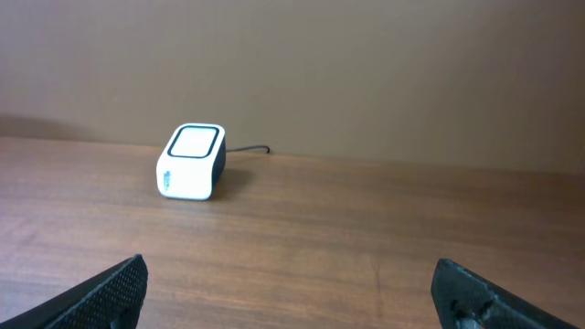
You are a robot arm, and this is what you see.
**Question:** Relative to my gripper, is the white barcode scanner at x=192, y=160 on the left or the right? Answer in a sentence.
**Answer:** The side of the gripper that the white barcode scanner at x=192, y=160 is on is the left.

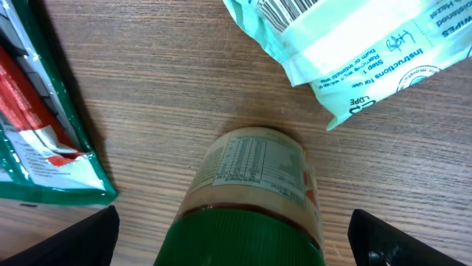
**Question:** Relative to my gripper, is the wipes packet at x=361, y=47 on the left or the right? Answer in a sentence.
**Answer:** The side of the gripper that the wipes packet at x=361, y=47 is on is the right.

